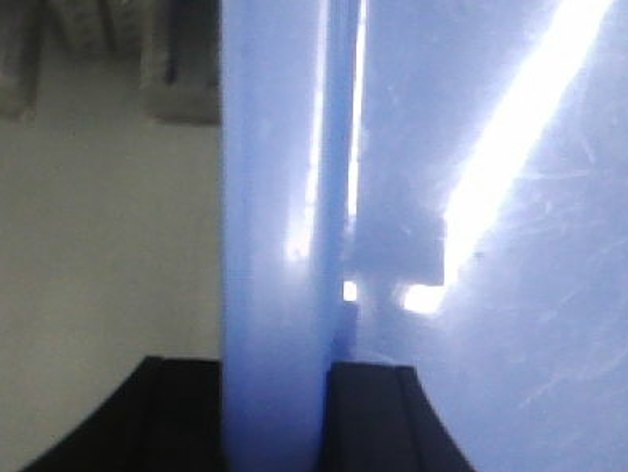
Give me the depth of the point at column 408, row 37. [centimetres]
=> 16.1 cm.
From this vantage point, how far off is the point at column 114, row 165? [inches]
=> 42.0 in.
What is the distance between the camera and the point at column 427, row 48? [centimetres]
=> 16.1 cm.
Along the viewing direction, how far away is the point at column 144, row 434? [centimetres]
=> 8.7 cm.
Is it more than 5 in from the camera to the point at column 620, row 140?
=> Yes.
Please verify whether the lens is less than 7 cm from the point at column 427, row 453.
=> No.
